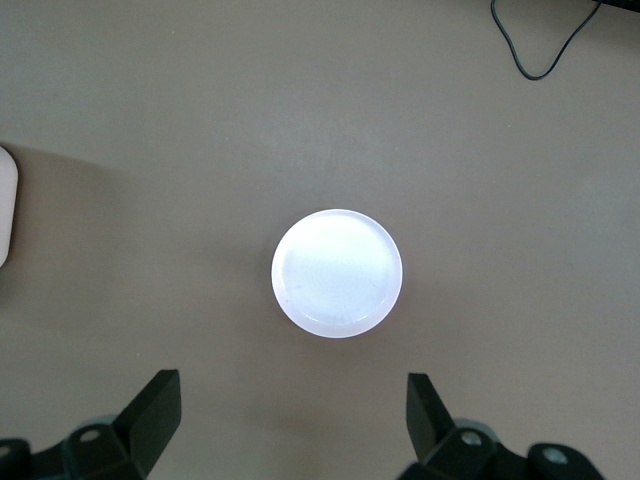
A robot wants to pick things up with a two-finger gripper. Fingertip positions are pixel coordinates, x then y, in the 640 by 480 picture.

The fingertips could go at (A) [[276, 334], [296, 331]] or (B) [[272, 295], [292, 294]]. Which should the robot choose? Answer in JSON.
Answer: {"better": "B", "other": "misses"}

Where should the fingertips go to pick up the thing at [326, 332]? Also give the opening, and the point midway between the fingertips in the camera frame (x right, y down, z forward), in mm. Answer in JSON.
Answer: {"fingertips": [[378, 261], [403, 253]], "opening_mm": 38, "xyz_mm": [98, 23, 556]}

